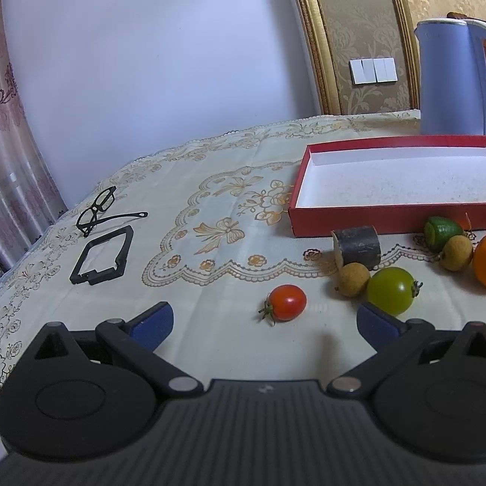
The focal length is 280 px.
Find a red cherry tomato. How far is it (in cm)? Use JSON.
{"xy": [286, 303], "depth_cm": 19.3}
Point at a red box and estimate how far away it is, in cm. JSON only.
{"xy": [390, 182], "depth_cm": 32.1}
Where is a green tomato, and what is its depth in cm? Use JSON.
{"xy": [392, 289], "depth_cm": 16.6}
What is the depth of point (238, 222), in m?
0.33
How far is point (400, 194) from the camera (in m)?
0.29
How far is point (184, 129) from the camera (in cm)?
97.4
